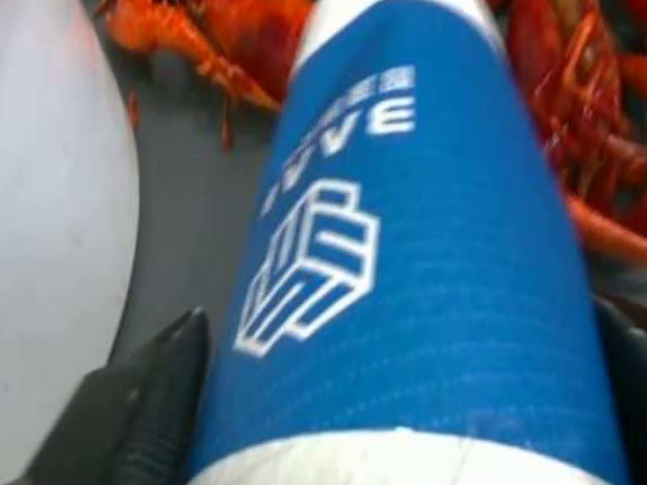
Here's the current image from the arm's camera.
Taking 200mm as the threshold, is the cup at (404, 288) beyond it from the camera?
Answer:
No
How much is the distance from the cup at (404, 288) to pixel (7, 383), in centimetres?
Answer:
Around 8.9cm.
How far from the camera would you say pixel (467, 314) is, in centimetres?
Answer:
The depth is 9.0cm.
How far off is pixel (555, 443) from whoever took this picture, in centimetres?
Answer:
It's roughly 8.2cm from the lens.
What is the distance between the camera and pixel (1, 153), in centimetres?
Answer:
That's 11.1cm.
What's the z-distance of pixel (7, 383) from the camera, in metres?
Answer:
Close to 0.121m.
